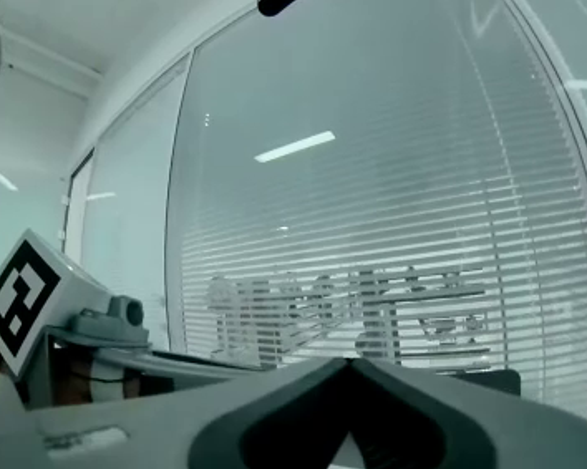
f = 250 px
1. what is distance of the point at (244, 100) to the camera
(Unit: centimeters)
76.6
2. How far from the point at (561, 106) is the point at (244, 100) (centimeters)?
85.8
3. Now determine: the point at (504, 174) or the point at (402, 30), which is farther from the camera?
point at (402, 30)
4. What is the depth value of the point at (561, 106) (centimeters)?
28.6
